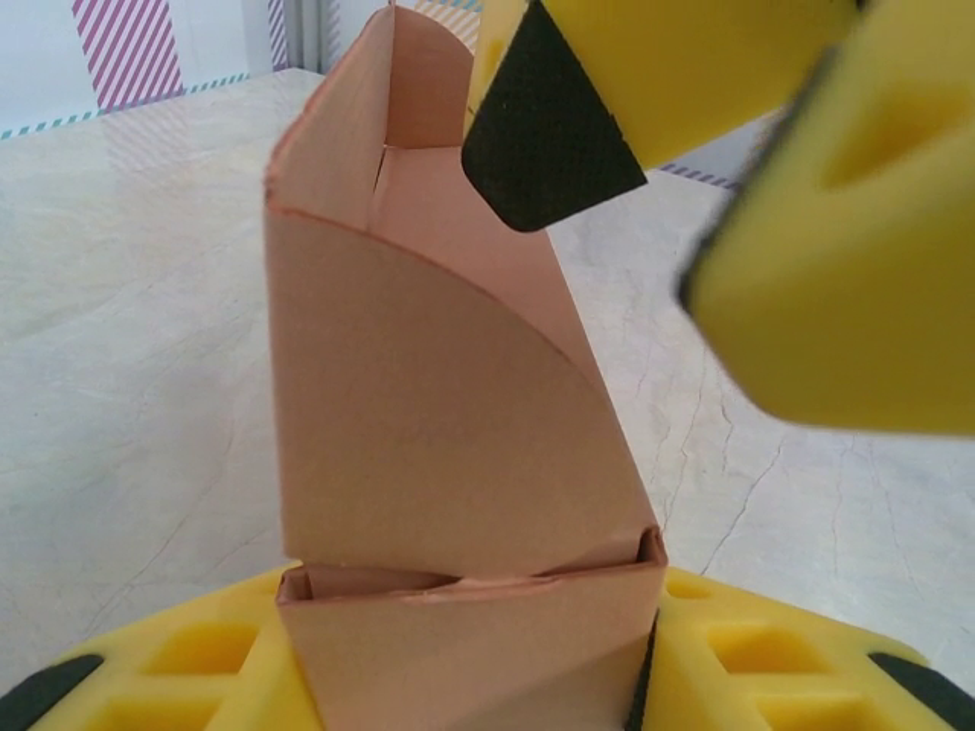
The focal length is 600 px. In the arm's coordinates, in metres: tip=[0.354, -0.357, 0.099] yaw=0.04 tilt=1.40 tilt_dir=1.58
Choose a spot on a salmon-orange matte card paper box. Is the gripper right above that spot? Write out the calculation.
Salmon-orange matte card paper box: pixel (444, 442)
Going straight down, the gripper lands: below the image
Gap right in the image ~ -0.010 m
Gap up in the image ~ -0.020 m, ignoring height (the point only appears above the landing spot because of the viewpoint)
Image right, in the arm's axes = (cos(yaw), sin(yaw)) = (cos(0.04), sin(0.04)) = (0.999, 0.040)
Image up, in the arm's axes = (-sin(yaw), cos(yaw)) = (-0.040, 0.999)
Move = gap right * image right + gap up * image up = -0.010 * (0.999, 0.040) + (-0.020) * (-0.040, 0.999) = (-0.009, -0.020) m
New position = tip + move = (0.354, -0.357) + (-0.009, -0.020) = (0.345, -0.377) m
Length of the move = sqrt((-0.009)**2 + (-0.020)**2) = 0.022 m
Lined up (within 0.02 m)? 0.022 >= 0.02, so no
